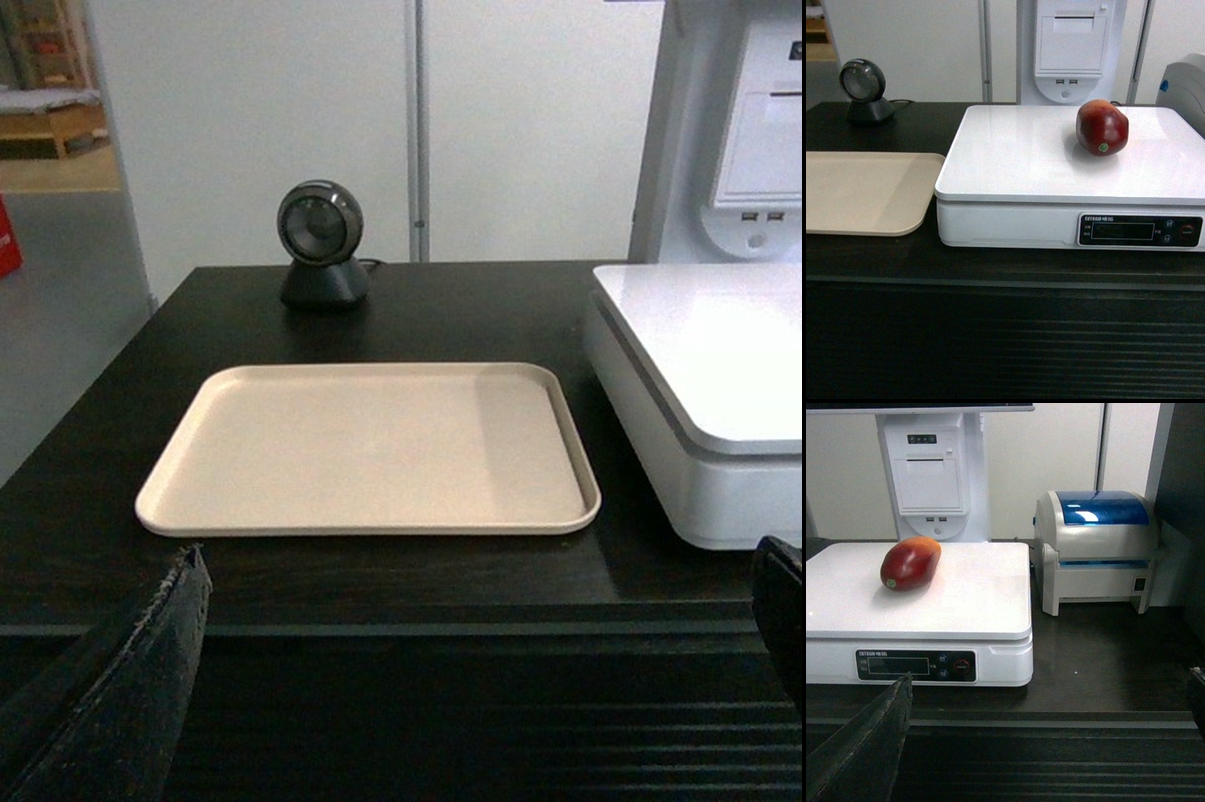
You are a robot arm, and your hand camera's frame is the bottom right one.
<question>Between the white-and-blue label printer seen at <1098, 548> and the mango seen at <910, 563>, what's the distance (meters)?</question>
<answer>0.264 metres</answer>
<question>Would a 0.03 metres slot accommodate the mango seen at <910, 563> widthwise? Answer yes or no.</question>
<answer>no</answer>
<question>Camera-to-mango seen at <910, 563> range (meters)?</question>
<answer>0.404 metres</answer>
